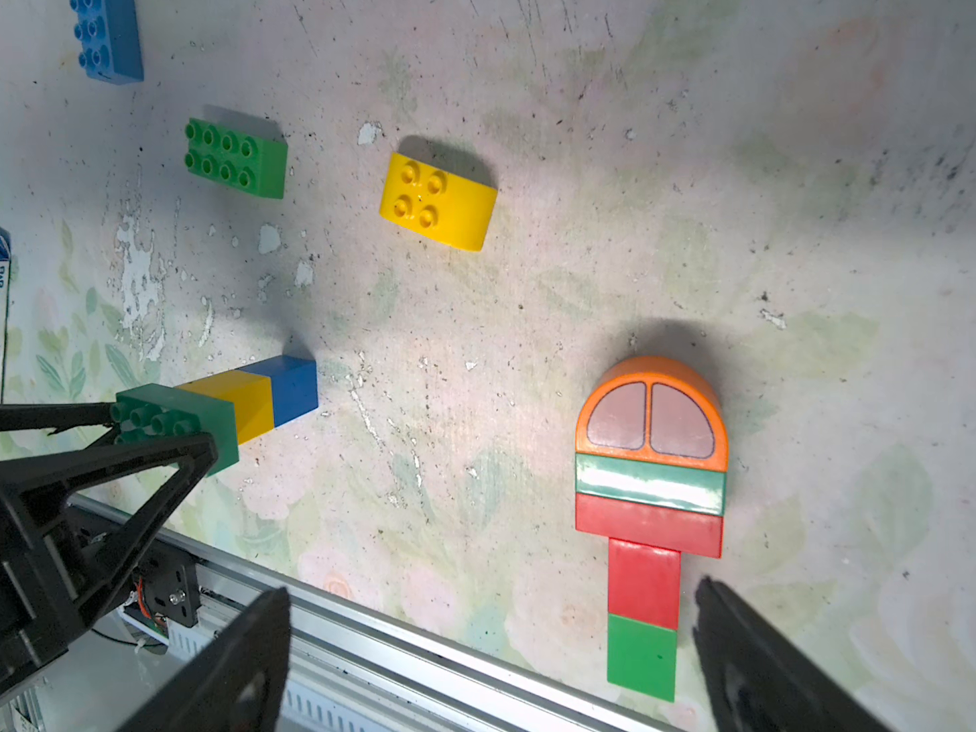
- where's the green brick near (236, 159) from the tool tip, lateral vertical and depth
a: 0.153 m right, 0.059 m down, 0.233 m forward b: 0.153 m left, 0.059 m up, 0.233 m forward c: 0.153 m left, 0.059 m down, 0.233 m forward d: 0.153 m right, 0.059 m up, 0.233 m forward
- b: 0.153 m left, 0.059 m up, 0.233 m forward
